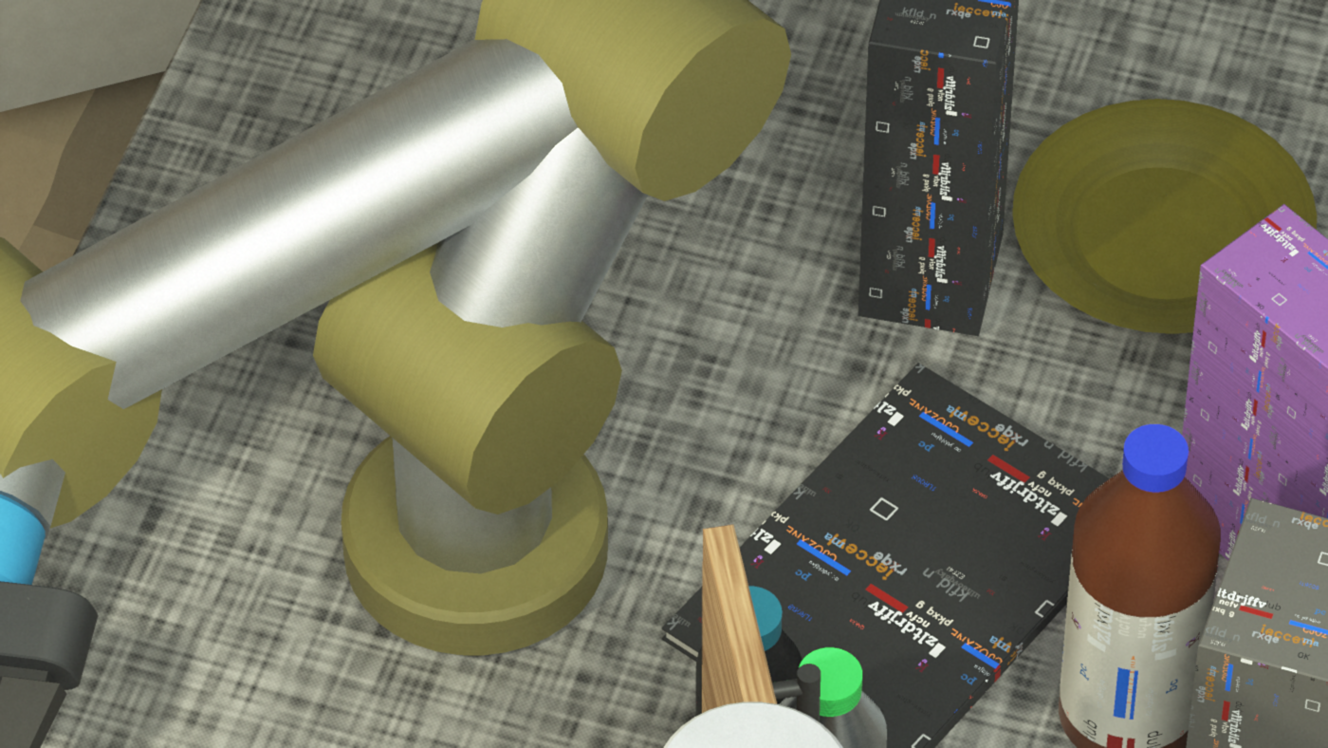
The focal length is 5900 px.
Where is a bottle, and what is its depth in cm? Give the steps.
Position in the image: (1138, 600)
Endpoints: (1069, 581), (1213, 595)
Span in pixels = √((1213 - 1069)² + (595 - 581)²) = 145 px
Actual span ≈ 6.8 cm
Depth = focal length × actual span / span in pixels = 5900 × 6.8 / 145 = 276.7 cm
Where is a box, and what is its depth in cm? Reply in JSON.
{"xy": [935, 159], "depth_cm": 295.6}
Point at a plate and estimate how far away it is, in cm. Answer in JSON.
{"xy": [1148, 206], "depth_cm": 310.9}
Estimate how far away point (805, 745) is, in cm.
237.9
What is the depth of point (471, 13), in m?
3.199
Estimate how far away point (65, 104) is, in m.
4.272
